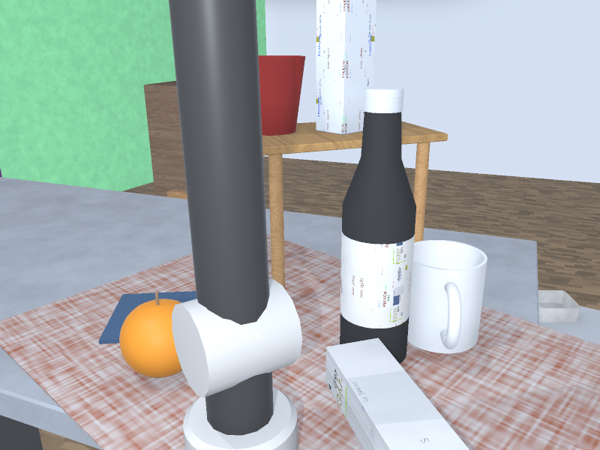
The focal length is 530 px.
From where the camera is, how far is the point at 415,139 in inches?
21.42

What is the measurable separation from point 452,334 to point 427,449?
0.128 m

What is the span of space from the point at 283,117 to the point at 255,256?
28.1cm

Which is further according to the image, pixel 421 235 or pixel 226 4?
pixel 421 235

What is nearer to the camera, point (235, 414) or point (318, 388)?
point (235, 414)

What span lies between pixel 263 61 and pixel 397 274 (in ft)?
0.815

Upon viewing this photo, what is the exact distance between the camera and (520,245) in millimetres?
719

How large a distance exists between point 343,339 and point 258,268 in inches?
7.44

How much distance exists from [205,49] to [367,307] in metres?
0.255

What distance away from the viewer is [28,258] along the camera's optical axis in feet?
2.274

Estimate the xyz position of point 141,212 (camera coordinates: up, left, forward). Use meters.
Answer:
(0.020, 0.262, 0.872)

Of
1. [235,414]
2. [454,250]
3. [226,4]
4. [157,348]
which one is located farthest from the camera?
[454,250]

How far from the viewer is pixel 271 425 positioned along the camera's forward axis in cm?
33.7

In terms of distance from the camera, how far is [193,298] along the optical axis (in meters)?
0.570

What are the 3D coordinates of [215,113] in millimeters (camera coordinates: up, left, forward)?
(56, 42, 266)

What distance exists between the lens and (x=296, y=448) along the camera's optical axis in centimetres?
35.1

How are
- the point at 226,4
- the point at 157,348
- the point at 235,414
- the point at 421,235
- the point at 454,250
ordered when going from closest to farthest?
1. the point at 226,4
2. the point at 235,414
3. the point at 157,348
4. the point at 454,250
5. the point at 421,235

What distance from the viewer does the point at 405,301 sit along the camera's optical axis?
440 mm

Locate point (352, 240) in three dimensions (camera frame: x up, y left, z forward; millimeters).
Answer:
(-12, -42, 423)

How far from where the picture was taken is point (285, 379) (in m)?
0.440

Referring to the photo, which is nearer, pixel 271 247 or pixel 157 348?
pixel 157 348

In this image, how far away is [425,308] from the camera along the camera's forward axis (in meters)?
0.466

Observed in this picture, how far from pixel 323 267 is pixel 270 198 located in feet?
0.535
